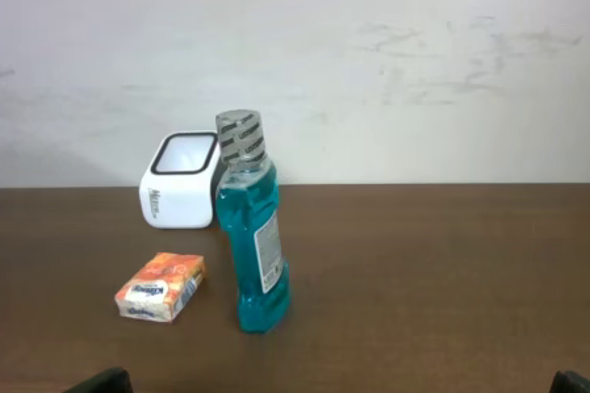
Input: Moving the small box seen at [153, 296] horizontally to reach the blue bottle: right or left?
Output: right
Input: Do you think the small box seen at [153, 296] is narrow enough for the gripper fingers if they open to 4.3 inches? (Y/N)
Output: Y
Input: As the frame is displayed, does the blue bottle sit down or up from the small box seen at [153, 296]?
Output: up
